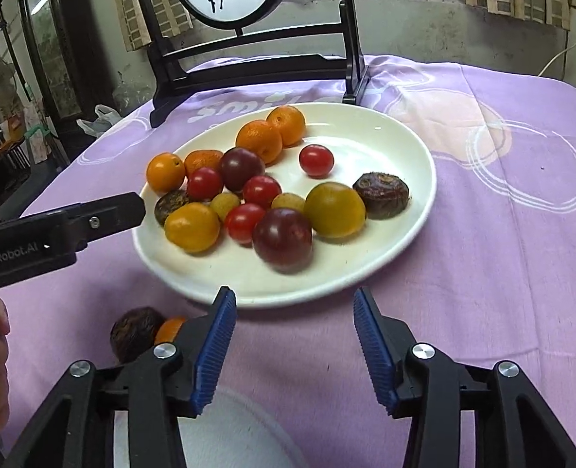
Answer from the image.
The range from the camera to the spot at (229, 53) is 101.7 cm.
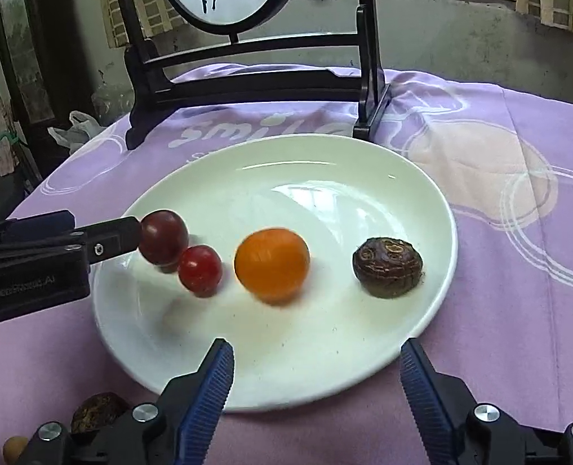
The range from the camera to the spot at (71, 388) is 19.6 cm.
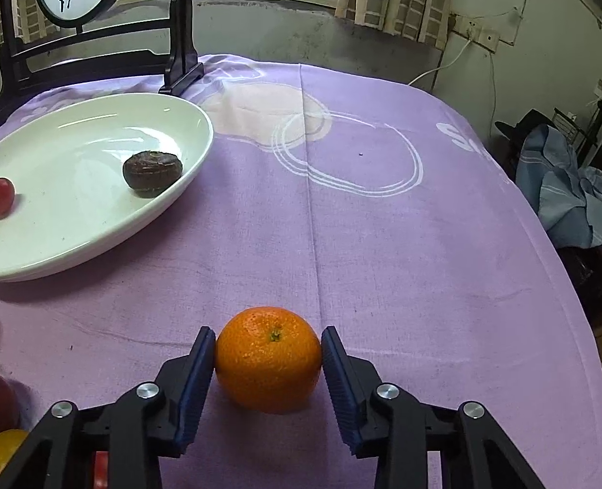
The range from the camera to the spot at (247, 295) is 15.7 cm.
